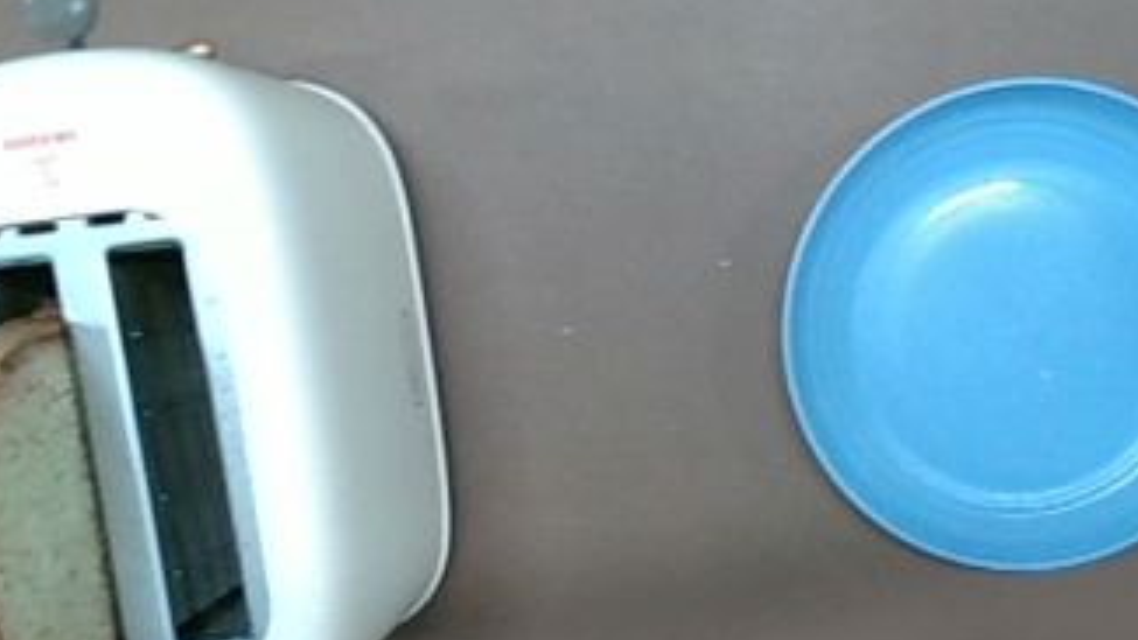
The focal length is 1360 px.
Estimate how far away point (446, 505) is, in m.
0.572
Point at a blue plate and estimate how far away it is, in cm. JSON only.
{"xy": [1027, 309], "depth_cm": 56.4}
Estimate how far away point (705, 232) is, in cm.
56.9
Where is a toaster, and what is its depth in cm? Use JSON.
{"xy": [201, 204], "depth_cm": 41.2}
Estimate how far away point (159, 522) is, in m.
0.437
